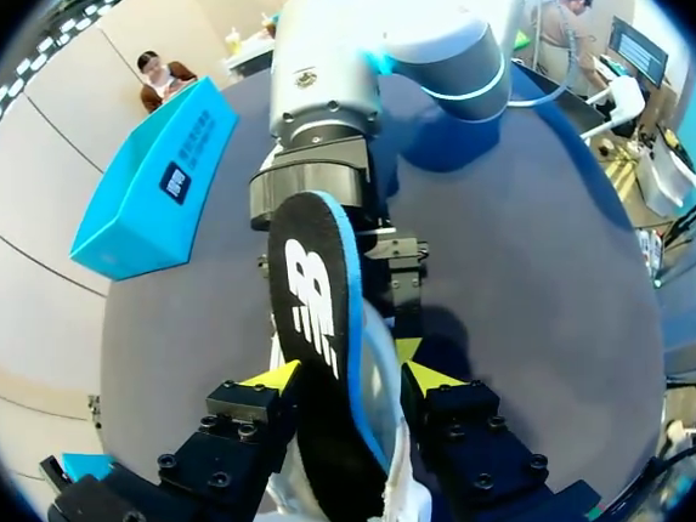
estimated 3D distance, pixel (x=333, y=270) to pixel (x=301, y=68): 16 cm.
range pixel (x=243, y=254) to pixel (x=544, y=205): 37 cm.
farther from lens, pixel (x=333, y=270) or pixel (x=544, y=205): Pixel (x=544, y=205).
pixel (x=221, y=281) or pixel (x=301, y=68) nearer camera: Pixel (x=301, y=68).
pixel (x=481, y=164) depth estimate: 27 cm.
